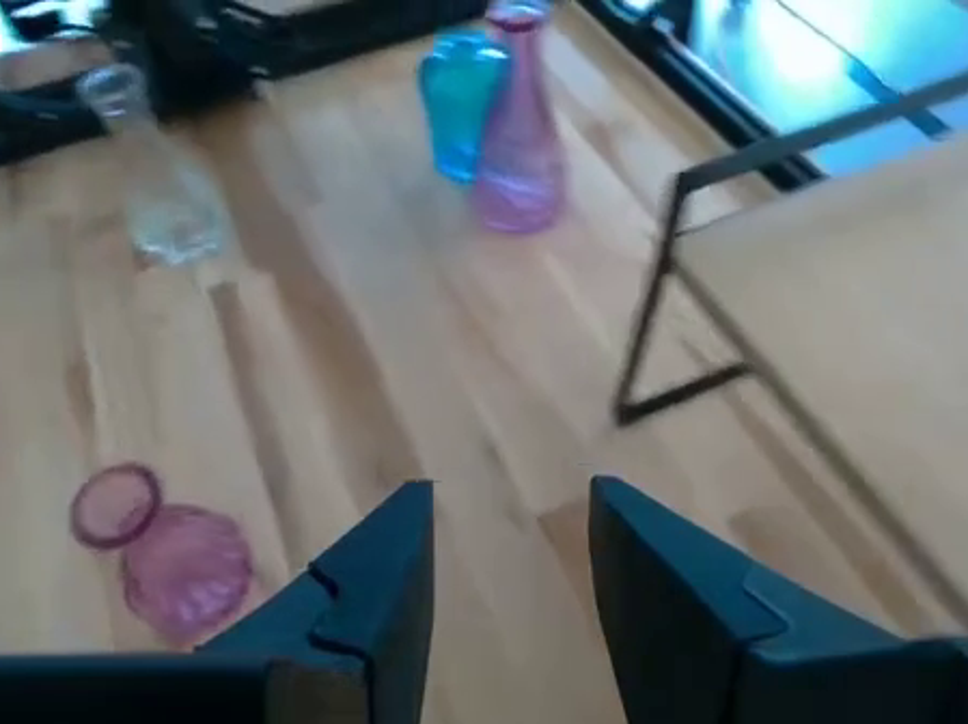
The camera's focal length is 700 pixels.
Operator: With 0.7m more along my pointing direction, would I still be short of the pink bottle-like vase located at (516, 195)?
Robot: No
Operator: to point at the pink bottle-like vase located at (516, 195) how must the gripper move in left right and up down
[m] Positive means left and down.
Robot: -0.036, -0.012
